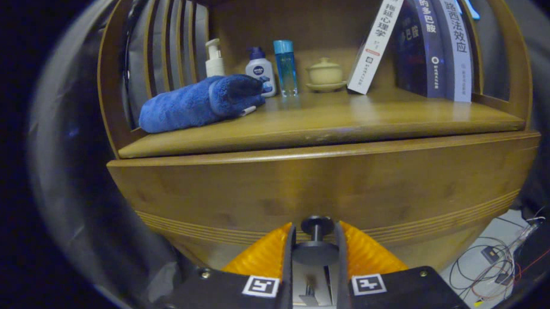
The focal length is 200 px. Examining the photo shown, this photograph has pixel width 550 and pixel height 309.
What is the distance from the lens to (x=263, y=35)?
0.405m

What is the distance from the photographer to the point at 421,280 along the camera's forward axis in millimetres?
47

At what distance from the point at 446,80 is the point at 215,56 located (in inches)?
17.79

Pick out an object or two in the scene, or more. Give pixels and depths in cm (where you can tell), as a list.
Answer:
- leaning books [432,45]: 17.4 cm
- folded blue towel [199,102]: 21.1 cm
- small lidded pot [325,74]: 33.1 cm
- slim blue bottle [286,67]: 36.2 cm
- tabletop [325,121]: 15.9 cm
- drawer knob [316,228]

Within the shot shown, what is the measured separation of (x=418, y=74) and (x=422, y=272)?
1.092 ft

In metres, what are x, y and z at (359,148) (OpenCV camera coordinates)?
(0.059, -0.005, 0.127)

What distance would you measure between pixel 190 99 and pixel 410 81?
366 mm

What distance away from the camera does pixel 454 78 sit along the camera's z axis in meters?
0.168

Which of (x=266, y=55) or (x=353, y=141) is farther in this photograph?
(x=266, y=55)

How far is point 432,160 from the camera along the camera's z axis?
11.5cm

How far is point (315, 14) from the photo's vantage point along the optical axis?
0.351 meters

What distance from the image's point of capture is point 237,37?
1.369ft

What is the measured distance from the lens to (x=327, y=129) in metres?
0.140

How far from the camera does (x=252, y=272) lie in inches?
3.32

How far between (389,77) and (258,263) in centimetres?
49.0

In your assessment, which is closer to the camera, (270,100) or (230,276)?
(230,276)

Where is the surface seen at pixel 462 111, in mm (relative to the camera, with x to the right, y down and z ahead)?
(202, -57, 136)

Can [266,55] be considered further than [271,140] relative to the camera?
Yes
